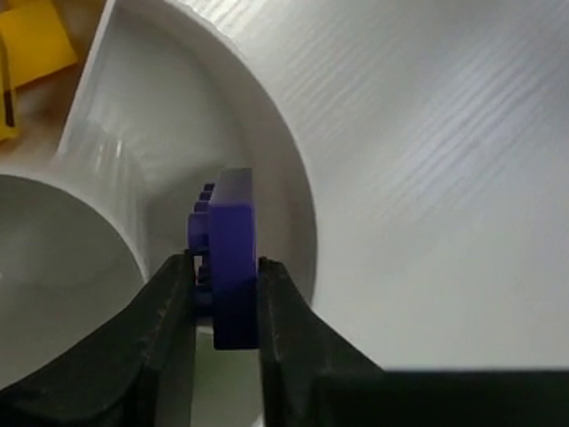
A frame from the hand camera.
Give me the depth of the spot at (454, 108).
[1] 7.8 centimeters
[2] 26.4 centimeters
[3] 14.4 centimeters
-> [2] 26.4 centimeters
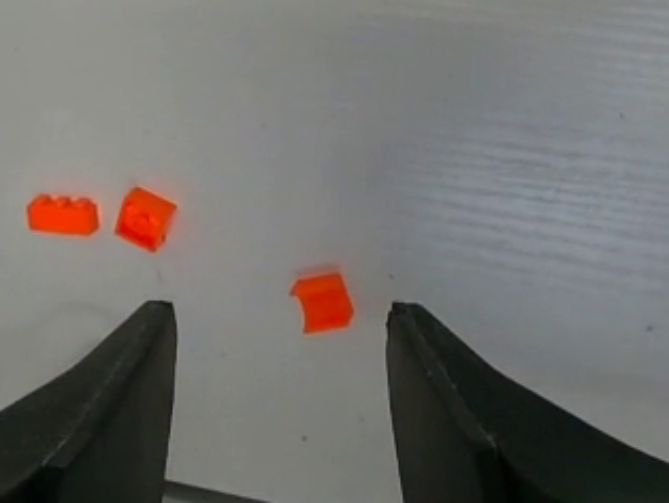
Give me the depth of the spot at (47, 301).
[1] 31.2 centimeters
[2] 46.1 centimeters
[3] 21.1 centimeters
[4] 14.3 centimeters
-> [1] 31.2 centimeters
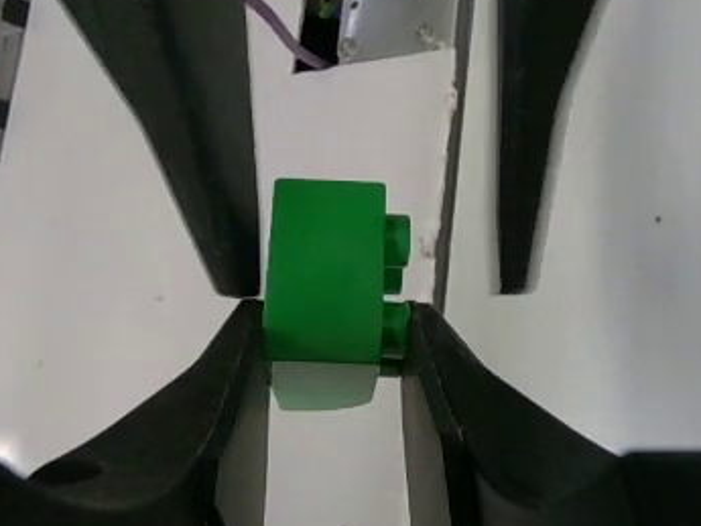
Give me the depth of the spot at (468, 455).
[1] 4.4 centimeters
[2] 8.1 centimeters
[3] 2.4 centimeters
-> [2] 8.1 centimeters
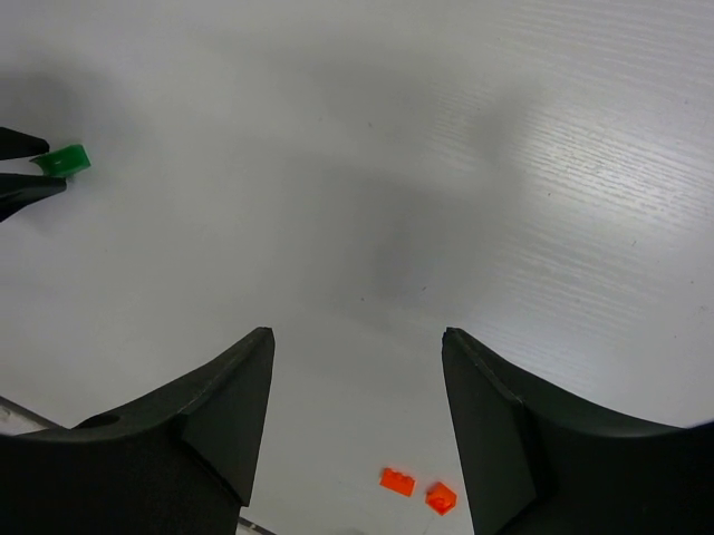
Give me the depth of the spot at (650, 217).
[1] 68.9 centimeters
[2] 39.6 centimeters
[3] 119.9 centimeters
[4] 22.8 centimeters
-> [4] 22.8 centimeters
